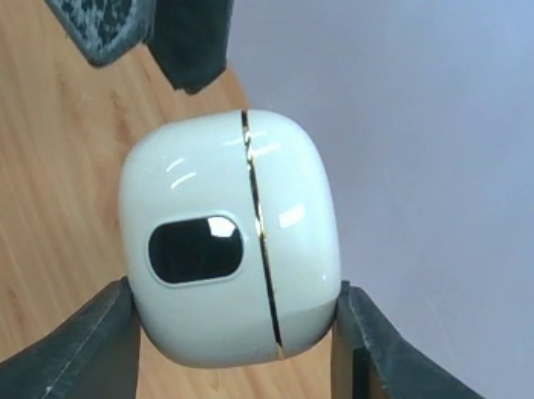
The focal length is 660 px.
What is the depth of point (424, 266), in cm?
49.8
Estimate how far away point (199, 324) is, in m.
0.13
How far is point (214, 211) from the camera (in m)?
0.13
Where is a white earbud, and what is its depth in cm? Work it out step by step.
Location: (224, 187)
Opposite edges: (212, 114), (249, 362)
Apparent size = √((249 - 212)² + (362 - 114)²) = 251 px
Physical size ≈ 5.2 cm
Depth = focal length × physical size / apparent size = 660 × 5.2 / 251 = 13.7 cm
